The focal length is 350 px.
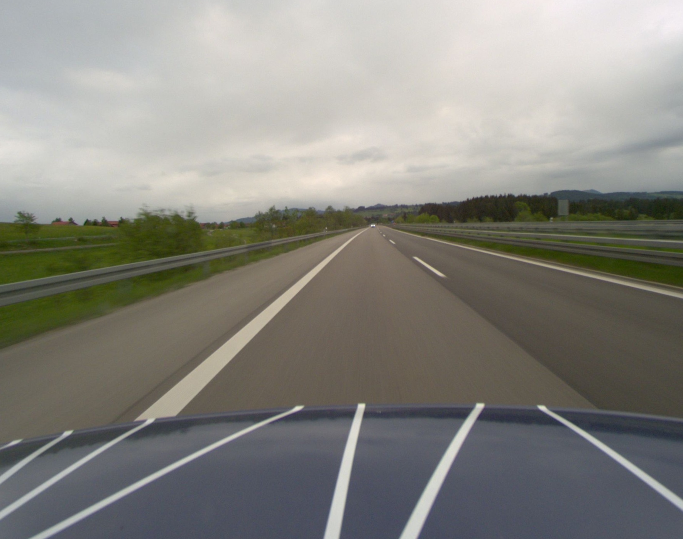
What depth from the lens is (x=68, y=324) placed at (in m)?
6.73

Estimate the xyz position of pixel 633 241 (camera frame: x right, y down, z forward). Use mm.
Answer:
(9519, -916, 10864)

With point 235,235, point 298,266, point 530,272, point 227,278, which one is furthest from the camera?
point 235,235

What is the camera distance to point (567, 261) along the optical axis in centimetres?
1118

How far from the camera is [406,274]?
11.4 metres

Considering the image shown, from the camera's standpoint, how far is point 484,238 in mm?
20138

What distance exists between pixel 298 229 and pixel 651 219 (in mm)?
48093

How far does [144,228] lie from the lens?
2281 centimetres

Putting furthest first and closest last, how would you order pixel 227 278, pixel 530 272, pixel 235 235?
1. pixel 235 235
2. pixel 227 278
3. pixel 530 272

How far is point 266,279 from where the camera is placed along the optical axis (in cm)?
1143

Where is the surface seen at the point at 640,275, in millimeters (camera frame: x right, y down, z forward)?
(7462, 139, 8417)

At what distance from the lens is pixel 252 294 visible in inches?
353

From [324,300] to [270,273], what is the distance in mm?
5383

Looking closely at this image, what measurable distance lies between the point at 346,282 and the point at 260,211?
54.2 m

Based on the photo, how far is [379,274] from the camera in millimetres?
11628

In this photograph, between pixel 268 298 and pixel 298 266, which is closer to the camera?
pixel 268 298

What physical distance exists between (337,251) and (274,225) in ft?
128

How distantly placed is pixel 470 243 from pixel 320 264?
11920 mm

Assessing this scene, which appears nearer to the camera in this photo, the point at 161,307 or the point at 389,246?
the point at 161,307

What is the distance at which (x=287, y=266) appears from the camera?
15.0m

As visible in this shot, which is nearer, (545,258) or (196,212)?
(545,258)

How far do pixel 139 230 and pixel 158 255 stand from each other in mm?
2024

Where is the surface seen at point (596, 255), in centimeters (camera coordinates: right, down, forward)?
(770, -44, 1021)
